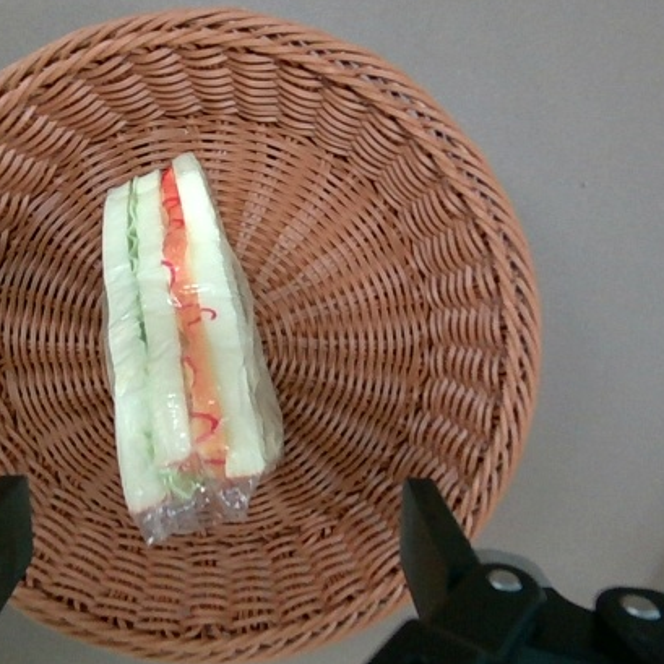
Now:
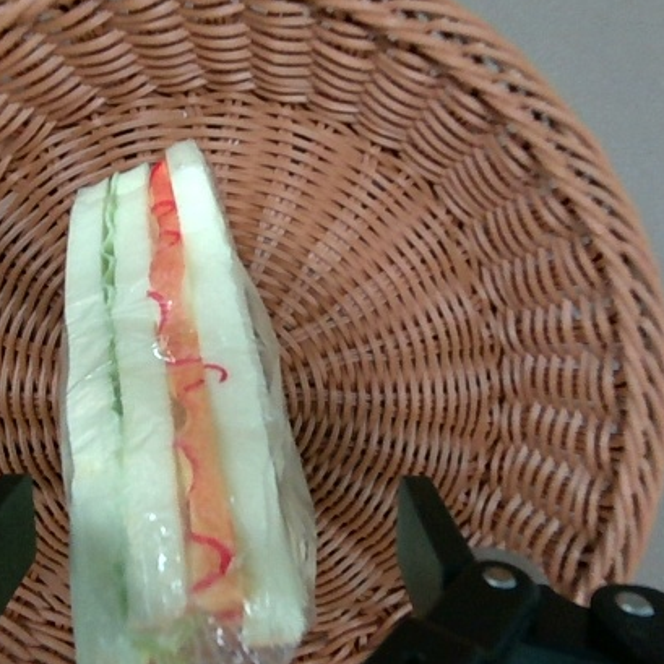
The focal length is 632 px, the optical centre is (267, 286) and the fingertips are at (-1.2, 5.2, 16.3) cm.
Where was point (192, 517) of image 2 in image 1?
[193, 402]
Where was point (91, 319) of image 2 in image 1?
[123, 280]
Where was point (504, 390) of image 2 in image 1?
[431, 337]
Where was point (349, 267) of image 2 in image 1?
[310, 244]
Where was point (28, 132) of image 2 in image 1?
[70, 147]
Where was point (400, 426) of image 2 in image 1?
[351, 364]
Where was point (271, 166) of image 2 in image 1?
[251, 170]
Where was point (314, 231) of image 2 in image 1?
[283, 218]
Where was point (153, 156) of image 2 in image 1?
[163, 164]
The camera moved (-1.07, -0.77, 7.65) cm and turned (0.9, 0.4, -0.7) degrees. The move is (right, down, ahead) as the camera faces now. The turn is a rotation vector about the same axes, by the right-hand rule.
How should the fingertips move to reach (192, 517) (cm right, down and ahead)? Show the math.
In image 1: (193, 402)
Lens distortion: small
With the camera's turn undone = (193, 402) rotated by (-0.9, -0.4, 0.7) degrees = (187, 411)
Parallax in y = 411 - 517 = -106 px
Pixels from centre = 411 - 286 = 125 px
Depth = (focal length × move down - pixels from centre × move ahead) / parallax = (632 × (-0.77) - 125 × 7.65) / (-106) = (-486.64 - 956.25) / (-106) = -1442.89 / (-106) = 13.6 cm
Right of the camera = (x - centre x) × depth / focal length = (192 - 267) × 13.6 / 632 = -1.6 cm
Down from the camera = (y - centre y) × depth / focal length = (517 - 286) × 13.6 / 632 = 5.0 cm
Offset = (right, down, depth) - fingertips = (-1.6, 5.0, 13.6) - (-1.2, 5.2, 16.3) = (-0.4, -0.2, -2.7) cm
Between the fingers? maybe
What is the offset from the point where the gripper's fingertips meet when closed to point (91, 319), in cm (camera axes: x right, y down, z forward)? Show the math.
In image 1: (123, 280)
Lens distortion: small
With the camera's turn undone = (123, 280) rotated by (-0.9, -0.4, 0.7) degrees = (118, 288)
Parallax in y = 288 - 319 = -31 px
Pixels from centre = 288 - 286 = 2 px
Depth = (focal length × move down - pixels from centre × move ahead) / parallax = (632 × (-0.77) - 2 × 7.65) / (-31) = (-486.64 - 15.3) / (-31) = -501.94 / (-31) = 16.2 cm
Right of the camera = (x - centre x) × depth / focal length = (91 - 267) × 16.2 / 632 = -4.5 cm
Down from the camera = (y - centre y) × depth / focal length = (319 - 286) × 16.2 / 632 = 0.8 cm
Offset = (right, down, depth) - fingertips = (-4.5, 0.8, 16.2) - (-1.2, 5.2, 16.3) = (-3.3, -4.4, -0.1) cm
Between the fingers? no
